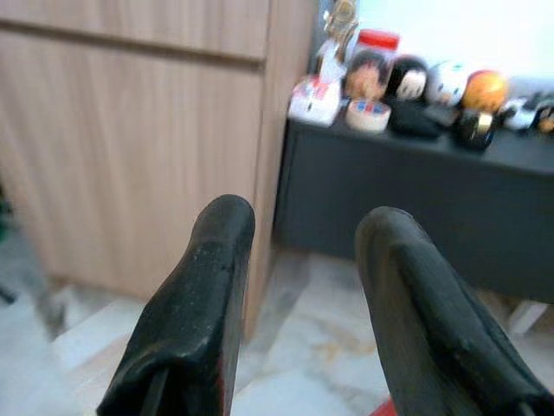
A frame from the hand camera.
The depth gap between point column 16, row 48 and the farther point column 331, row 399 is 26.3 cm.
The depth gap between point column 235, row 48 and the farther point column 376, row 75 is 35.9 cm.
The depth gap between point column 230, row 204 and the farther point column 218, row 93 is 45.4 cm.
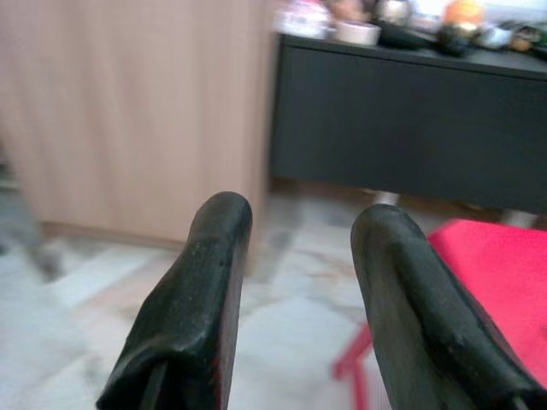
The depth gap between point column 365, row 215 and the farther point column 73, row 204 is 73.9 cm.
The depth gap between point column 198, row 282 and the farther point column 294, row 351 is 70.1 cm.
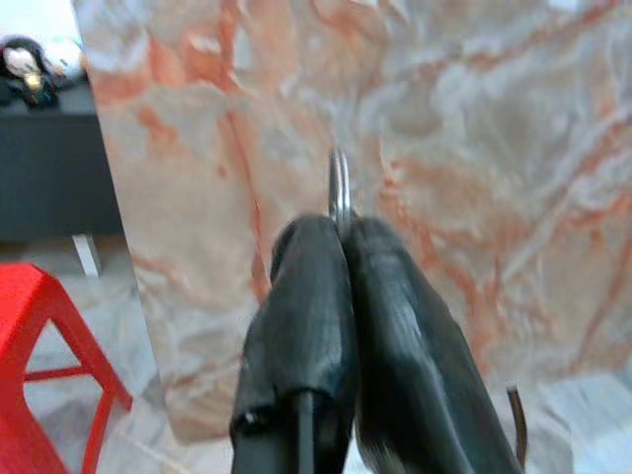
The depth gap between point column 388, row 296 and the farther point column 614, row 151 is 44.8 cm.
